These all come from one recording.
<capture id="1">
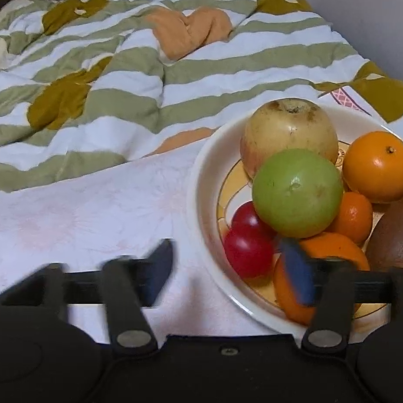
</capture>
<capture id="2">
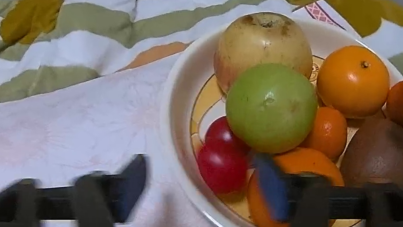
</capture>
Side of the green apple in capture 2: right.
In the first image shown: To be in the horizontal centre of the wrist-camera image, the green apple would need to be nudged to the left.
